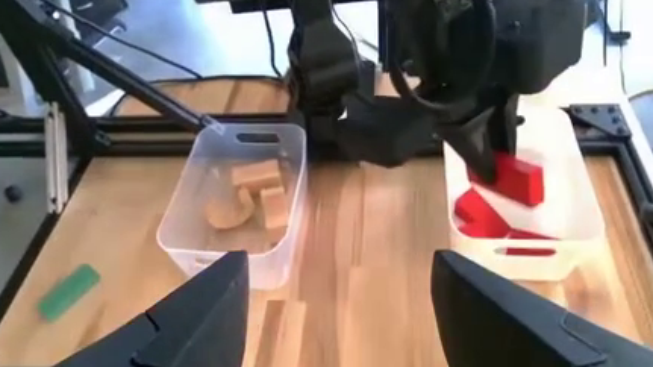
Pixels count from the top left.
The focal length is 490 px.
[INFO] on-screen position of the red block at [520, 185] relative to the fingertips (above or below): above
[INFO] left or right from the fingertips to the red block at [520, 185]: right
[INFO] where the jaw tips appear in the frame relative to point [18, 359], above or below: above
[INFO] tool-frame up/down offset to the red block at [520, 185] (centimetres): 6.6 down
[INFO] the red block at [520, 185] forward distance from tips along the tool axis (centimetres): 22.7
